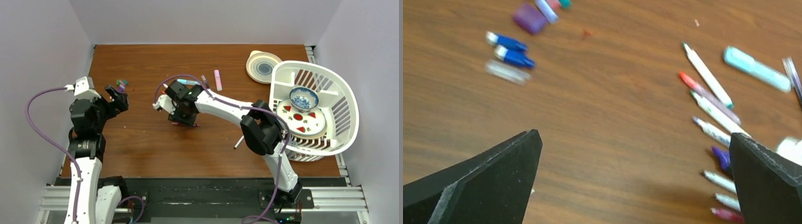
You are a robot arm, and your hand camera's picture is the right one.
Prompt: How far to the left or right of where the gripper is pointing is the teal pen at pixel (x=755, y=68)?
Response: Approximately 165 mm right.

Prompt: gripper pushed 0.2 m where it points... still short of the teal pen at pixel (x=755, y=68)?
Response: yes

